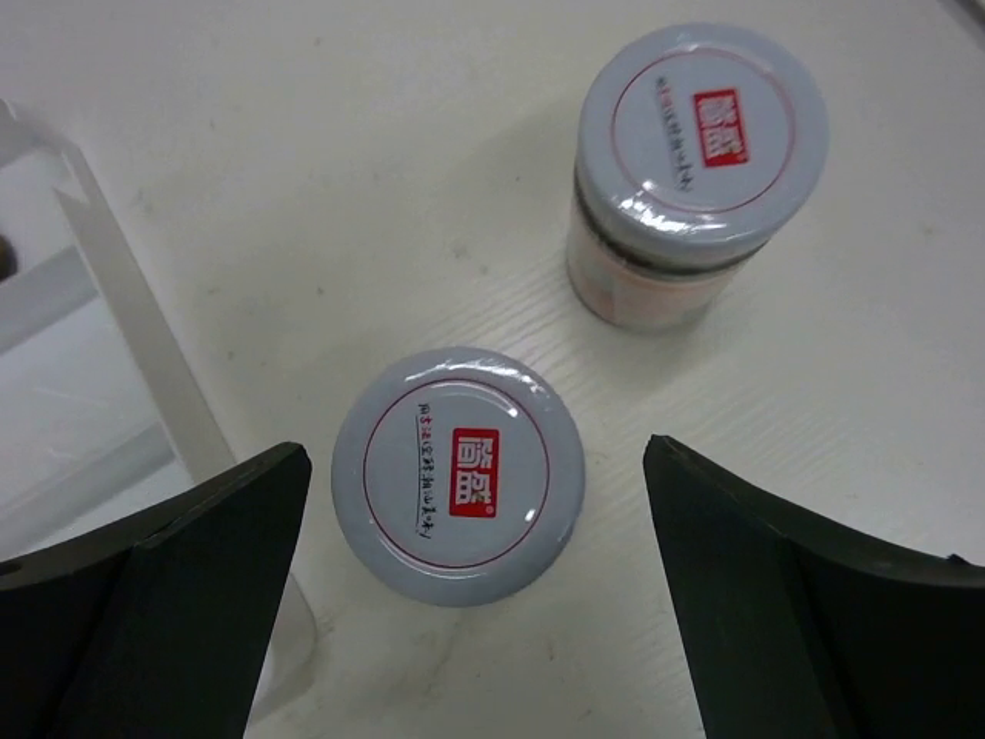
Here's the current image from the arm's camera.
Side offset from my fingertips to the white divided tray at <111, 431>? No need to be exact.
left 15 cm

What distance along the pointing axis separates the jaws from the round white-lidded jar at <702, 130>? No need to be exact.
~6 cm

Is the round white-lidded jar at <702, 130> positioned to the left or right of the gripper in this frame?
right

What's the along-axis gap between the gripper tips and the white divided tray? No need to be exact.
~6 cm

